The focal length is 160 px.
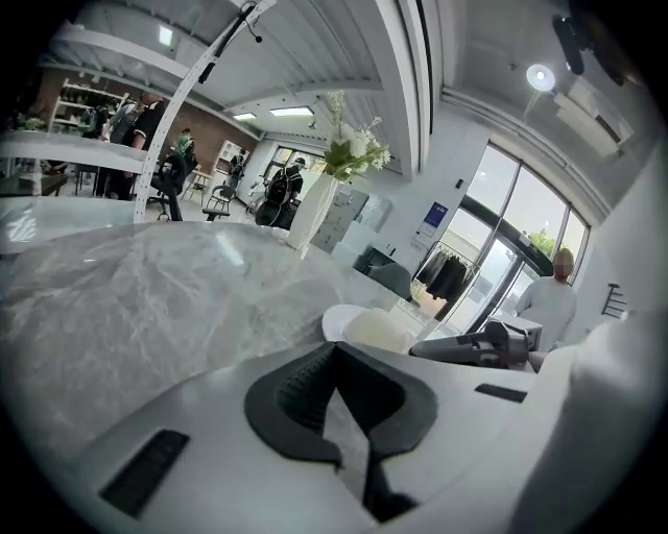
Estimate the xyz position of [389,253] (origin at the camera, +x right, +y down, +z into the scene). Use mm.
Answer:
(1120, -252, 3001)

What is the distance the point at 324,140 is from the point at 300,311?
474.7cm

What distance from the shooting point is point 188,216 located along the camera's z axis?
7.475ft

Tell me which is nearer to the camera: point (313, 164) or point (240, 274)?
point (240, 274)

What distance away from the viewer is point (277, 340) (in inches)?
5.47

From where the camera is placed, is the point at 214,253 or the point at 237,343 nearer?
the point at 237,343

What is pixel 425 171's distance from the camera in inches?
102.53

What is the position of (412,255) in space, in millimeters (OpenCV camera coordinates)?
(1522, -224, 2822)

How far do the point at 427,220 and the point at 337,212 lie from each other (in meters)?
1.741

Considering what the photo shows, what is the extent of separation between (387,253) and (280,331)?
3.097 metres

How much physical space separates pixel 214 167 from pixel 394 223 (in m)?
5.578

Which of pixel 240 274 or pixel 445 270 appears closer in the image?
pixel 240 274

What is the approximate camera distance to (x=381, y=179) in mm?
2995

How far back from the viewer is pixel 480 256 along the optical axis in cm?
243.5

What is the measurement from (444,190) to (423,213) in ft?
2.091

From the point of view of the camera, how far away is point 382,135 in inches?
88.40

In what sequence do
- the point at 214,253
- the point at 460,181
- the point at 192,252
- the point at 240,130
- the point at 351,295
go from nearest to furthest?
the point at 192,252 < the point at 214,253 < the point at 351,295 < the point at 460,181 < the point at 240,130

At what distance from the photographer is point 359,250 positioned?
284.2 centimetres

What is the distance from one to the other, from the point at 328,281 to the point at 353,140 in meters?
0.328

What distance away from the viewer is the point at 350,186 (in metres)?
2.907

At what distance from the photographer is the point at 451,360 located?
0.135m

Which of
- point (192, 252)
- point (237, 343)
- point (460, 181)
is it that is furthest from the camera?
point (460, 181)

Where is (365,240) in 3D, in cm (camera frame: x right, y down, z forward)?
(59.7, -47.8, 280.3)
